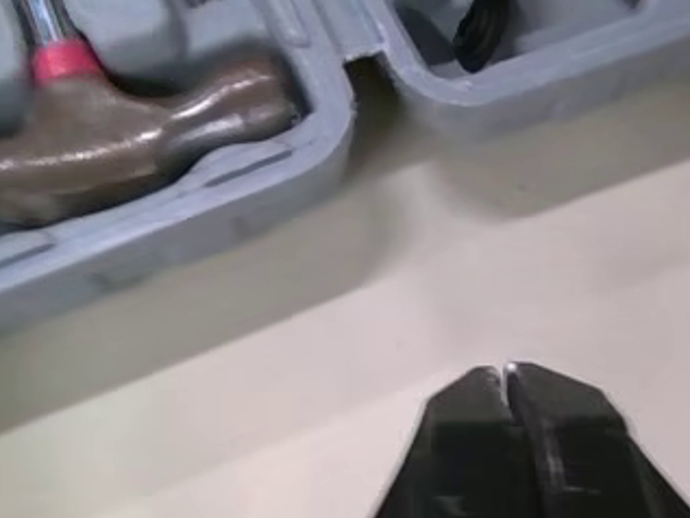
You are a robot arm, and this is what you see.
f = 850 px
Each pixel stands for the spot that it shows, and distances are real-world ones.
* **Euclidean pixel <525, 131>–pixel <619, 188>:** 2.1 centimeters
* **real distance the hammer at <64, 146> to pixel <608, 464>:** 11.7 centimeters
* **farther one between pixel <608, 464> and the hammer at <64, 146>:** The hammer at <64, 146>
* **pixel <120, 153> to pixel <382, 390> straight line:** 6.1 centimeters
